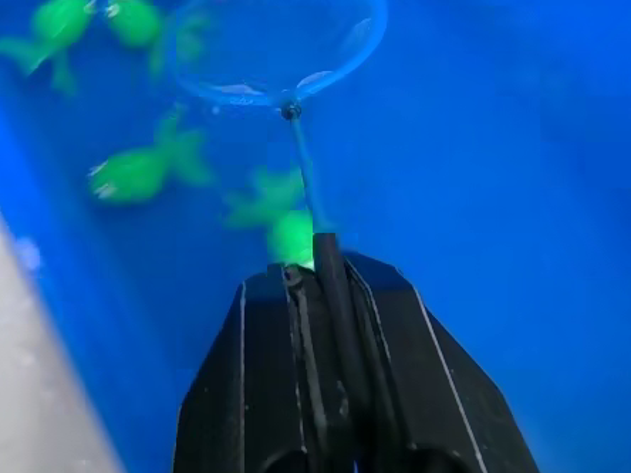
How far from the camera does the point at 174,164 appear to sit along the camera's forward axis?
16.7 centimetres

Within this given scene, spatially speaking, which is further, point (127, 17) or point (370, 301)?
point (127, 17)

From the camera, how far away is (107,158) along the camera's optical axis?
0.545ft

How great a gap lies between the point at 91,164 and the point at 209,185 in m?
0.04

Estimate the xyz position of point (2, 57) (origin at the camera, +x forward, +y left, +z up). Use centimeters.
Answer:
(18.1, 10.7, 6.1)

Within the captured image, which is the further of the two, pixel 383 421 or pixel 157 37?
pixel 157 37

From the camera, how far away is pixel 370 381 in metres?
0.07

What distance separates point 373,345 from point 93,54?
158mm

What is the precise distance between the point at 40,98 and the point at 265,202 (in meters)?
0.08

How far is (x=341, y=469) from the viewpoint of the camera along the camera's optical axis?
0.06m

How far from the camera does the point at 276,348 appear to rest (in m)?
0.07

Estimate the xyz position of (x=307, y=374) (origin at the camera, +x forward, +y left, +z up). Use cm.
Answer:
(6.5, 0.1, -1.6)

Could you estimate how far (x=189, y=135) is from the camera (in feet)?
0.56

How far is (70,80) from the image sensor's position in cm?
17.9

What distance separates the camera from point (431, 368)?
64 millimetres

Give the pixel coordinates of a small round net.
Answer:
(280, 29)

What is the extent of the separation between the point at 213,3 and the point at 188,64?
0.085ft
